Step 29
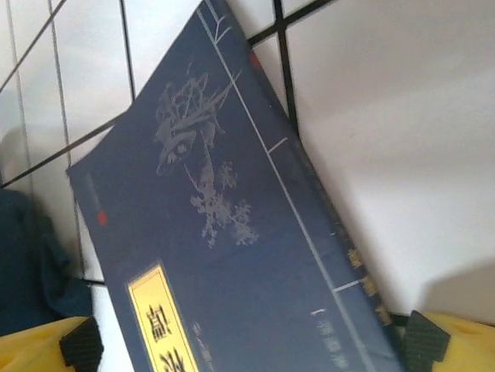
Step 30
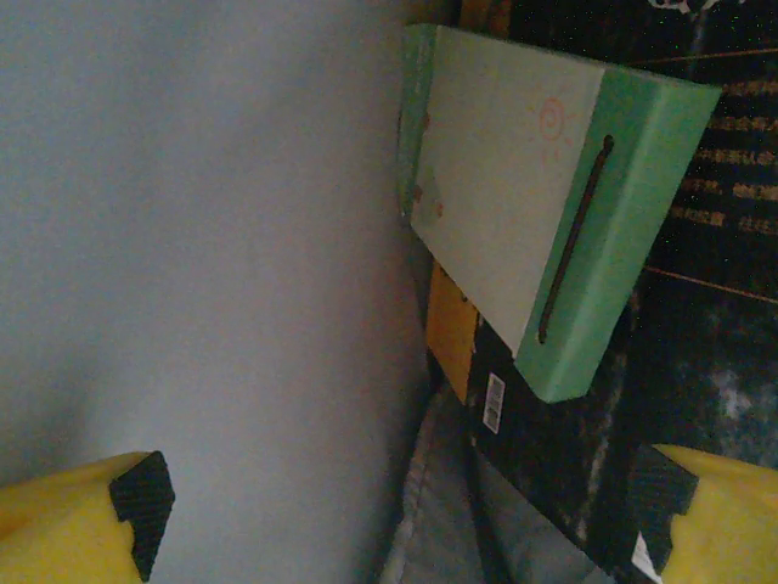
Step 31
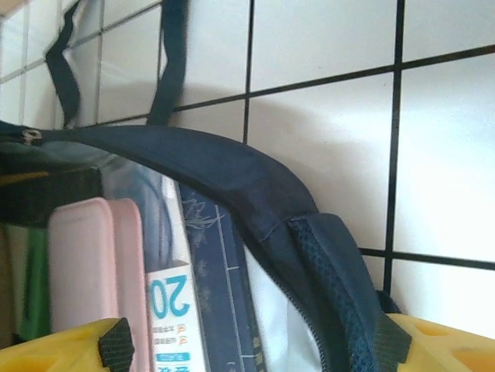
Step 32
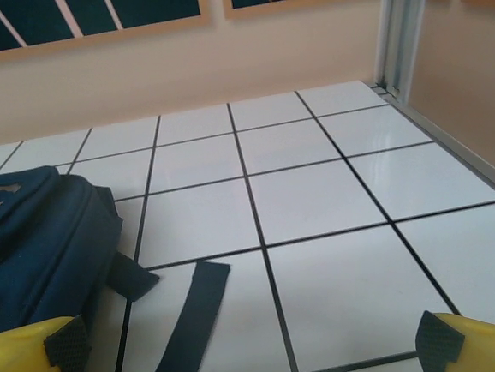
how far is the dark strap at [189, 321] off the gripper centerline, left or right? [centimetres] Left by 3.7 cm.
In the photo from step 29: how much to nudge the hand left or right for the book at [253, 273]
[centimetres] Right by 0.1 cm.
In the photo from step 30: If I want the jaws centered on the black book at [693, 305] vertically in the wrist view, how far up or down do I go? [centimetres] Up by 1.6 cm.
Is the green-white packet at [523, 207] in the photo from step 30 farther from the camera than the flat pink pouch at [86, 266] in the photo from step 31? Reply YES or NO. NO.
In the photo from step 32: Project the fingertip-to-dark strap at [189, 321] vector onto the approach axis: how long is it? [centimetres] About 9.2 cm.
